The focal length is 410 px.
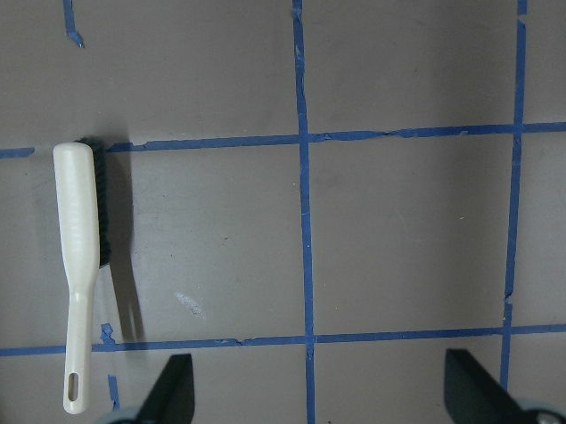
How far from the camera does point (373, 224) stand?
0.47 metres

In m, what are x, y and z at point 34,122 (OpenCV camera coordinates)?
(-0.275, -0.099, 0.458)

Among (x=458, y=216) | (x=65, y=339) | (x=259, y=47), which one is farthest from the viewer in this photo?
(x=65, y=339)

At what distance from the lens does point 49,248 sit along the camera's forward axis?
0.48 meters

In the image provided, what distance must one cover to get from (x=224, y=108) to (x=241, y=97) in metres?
0.02

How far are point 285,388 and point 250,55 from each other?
394 millimetres

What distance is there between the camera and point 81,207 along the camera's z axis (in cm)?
42.1

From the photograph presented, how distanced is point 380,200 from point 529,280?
204 mm

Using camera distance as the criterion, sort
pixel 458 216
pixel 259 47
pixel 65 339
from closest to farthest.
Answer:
1. pixel 259 47
2. pixel 458 216
3. pixel 65 339

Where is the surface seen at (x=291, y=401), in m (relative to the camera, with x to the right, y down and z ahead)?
(0.011, 0.236, 0.516)

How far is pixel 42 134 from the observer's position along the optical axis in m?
0.46

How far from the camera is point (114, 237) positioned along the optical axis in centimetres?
48.1

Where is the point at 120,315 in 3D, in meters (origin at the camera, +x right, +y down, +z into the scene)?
(-0.194, 0.124, 0.497)

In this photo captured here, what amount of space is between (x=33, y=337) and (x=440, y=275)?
0.49 meters

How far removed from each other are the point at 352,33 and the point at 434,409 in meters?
0.46

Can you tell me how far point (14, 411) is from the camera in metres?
0.52

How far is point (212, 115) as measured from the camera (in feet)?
1.49

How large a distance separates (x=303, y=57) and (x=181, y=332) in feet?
1.14

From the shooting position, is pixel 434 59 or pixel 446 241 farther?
pixel 446 241

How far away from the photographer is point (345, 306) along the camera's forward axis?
49.3 cm

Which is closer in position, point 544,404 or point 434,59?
point 434,59

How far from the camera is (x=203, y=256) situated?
1.587 ft

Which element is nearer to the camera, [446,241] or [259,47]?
[259,47]
